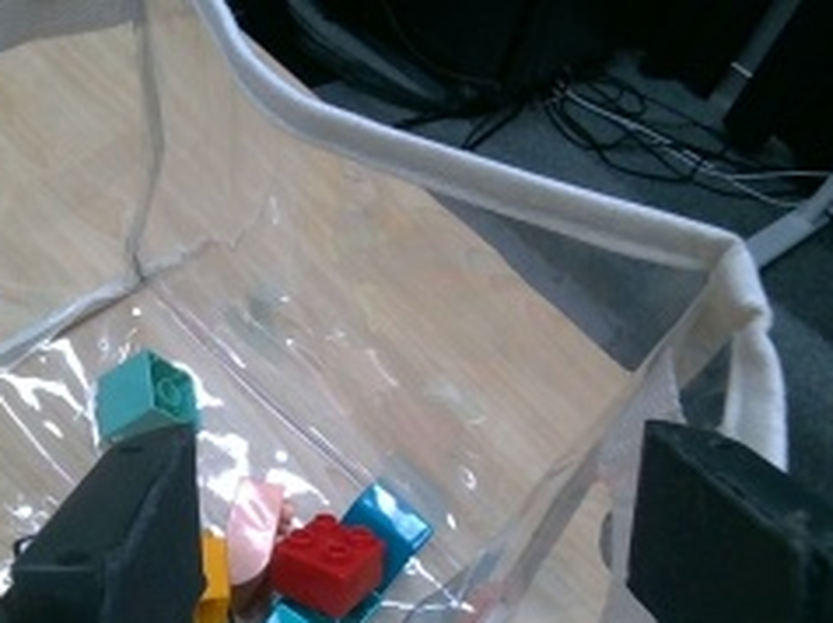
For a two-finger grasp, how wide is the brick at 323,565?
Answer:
4.2cm
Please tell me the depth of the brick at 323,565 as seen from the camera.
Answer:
27.7cm
